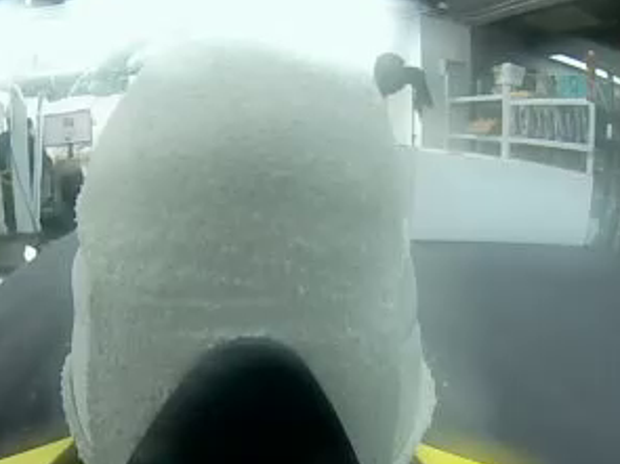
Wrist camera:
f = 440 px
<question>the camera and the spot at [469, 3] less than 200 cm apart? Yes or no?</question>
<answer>No.</answer>
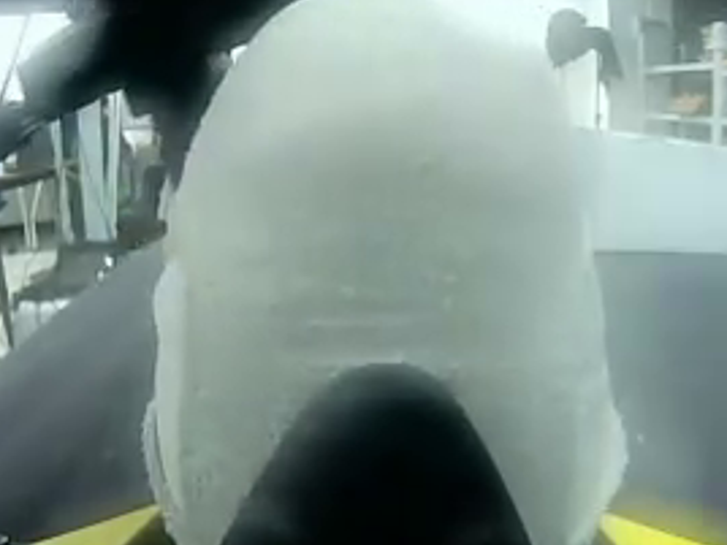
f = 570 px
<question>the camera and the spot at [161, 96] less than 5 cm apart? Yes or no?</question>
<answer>No.</answer>
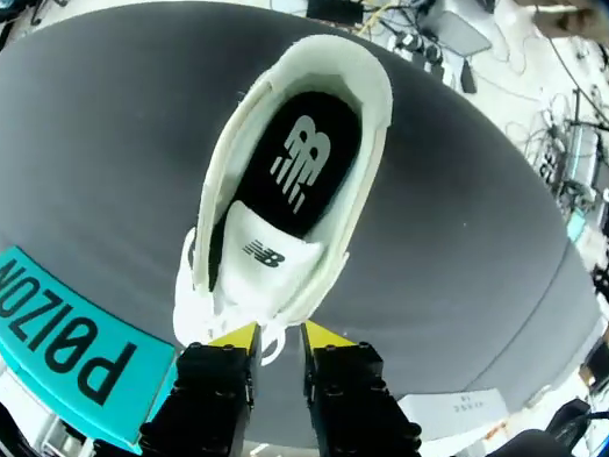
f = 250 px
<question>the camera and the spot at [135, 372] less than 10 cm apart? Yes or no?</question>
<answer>No.</answer>
